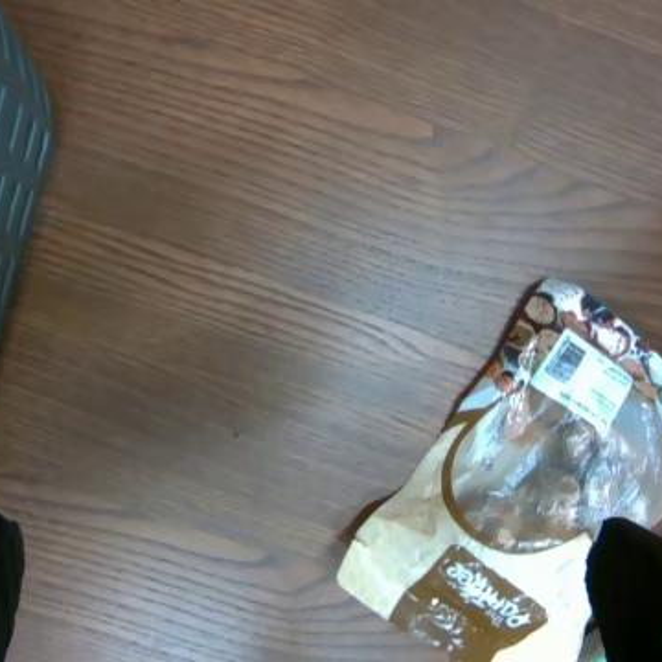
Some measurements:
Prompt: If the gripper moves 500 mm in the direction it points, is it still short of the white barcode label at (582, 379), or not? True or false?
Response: false

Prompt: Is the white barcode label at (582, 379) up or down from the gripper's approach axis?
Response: Move down.

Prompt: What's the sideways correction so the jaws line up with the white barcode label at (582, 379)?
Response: Looks like 16.3 cm right.

